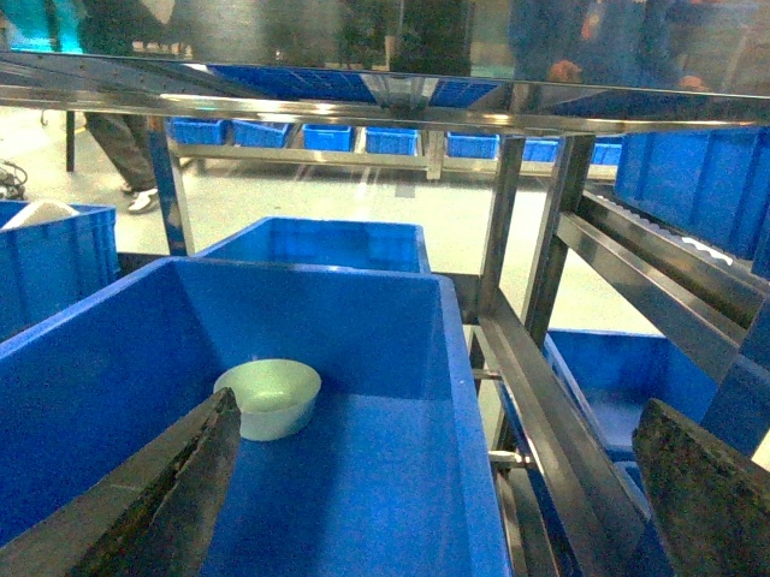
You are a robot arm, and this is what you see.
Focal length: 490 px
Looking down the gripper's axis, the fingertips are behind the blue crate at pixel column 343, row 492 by 24 centimeters.
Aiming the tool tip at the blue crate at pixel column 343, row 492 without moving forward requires 6 centimeters to the left and 33 centimeters down.
